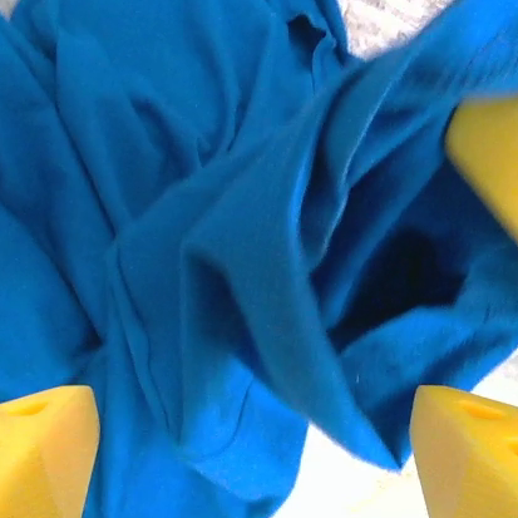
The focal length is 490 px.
Give the horizontal offset in the image from the fingertips to the crumpled blue t-shirt seen at [154, 178]. Tell me briefly.
Approximately 2.2 inches left.
